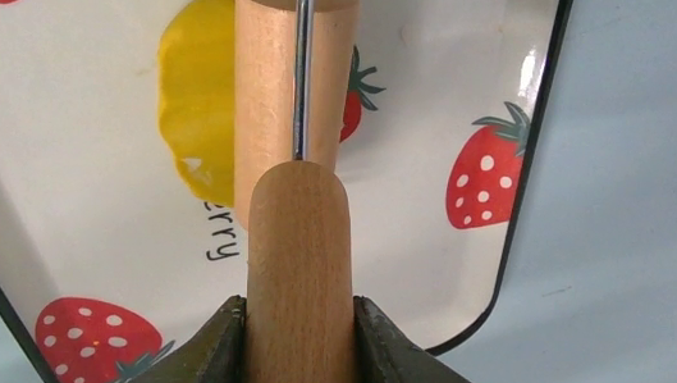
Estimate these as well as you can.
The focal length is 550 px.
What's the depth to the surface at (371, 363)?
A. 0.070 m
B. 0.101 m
B
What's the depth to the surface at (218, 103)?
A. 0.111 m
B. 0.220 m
B
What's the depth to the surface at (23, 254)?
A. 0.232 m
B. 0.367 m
A
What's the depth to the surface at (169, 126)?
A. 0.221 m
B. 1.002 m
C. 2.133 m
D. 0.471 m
A
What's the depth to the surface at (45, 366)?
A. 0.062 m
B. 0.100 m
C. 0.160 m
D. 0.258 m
D
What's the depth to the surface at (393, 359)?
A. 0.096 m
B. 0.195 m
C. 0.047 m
A
